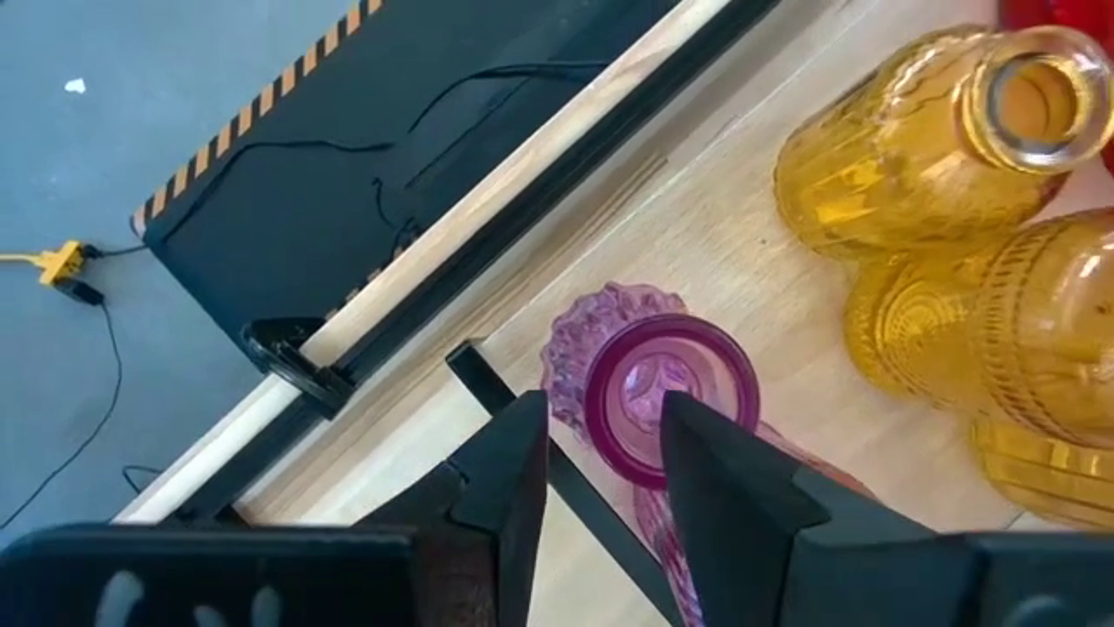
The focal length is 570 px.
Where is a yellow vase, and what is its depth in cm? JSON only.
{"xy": [926, 164], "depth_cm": 15.3}
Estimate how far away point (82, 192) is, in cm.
119.3
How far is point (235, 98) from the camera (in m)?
1.194
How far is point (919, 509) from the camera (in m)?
0.227
